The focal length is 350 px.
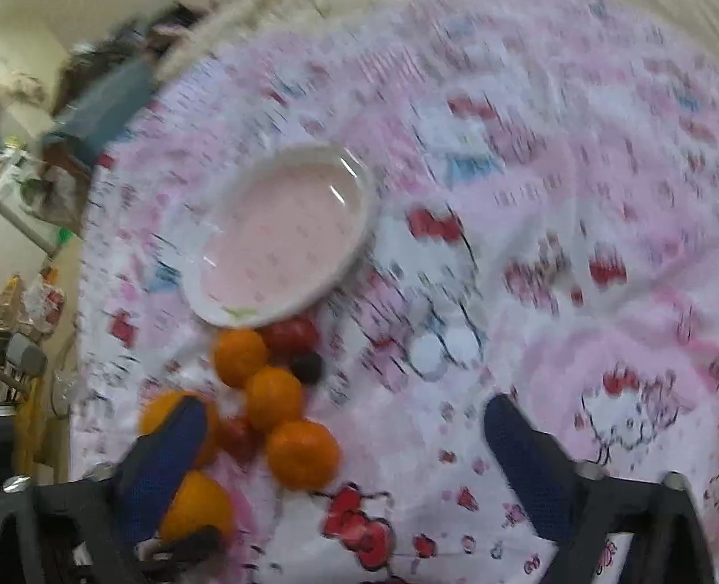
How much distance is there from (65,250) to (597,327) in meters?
2.84

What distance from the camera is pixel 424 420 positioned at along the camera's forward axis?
190mm

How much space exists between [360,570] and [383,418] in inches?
3.61

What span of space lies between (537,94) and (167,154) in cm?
52.0

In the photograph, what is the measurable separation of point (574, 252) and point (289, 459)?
0.738 ft

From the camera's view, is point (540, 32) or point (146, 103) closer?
point (540, 32)

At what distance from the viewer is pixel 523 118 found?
280 millimetres

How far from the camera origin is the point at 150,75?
639 mm

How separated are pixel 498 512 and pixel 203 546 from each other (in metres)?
0.17

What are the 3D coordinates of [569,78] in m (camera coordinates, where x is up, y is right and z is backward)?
(0.242, 0.239, -0.288)

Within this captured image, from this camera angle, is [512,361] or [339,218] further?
[339,218]

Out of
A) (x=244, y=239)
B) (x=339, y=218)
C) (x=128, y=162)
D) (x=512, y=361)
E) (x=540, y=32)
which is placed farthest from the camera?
(x=128, y=162)

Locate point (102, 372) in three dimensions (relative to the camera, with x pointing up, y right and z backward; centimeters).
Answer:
(-8.0, -26.0, -27.9)

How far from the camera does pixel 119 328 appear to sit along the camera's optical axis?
0.30 metres

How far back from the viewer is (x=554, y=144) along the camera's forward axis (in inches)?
9.57

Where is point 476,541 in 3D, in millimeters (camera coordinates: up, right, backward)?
(-127, 61, -139)

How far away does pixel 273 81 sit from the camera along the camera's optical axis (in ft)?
1.53

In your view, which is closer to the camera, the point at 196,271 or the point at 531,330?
the point at 531,330

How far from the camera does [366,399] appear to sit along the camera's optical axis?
0.21 m

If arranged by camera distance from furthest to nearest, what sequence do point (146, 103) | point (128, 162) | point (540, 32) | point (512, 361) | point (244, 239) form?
point (146, 103), point (128, 162), point (540, 32), point (244, 239), point (512, 361)

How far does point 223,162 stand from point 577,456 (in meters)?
0.49

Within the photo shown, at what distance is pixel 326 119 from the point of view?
1.320 ft

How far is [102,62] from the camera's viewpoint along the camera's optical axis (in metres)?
0.59
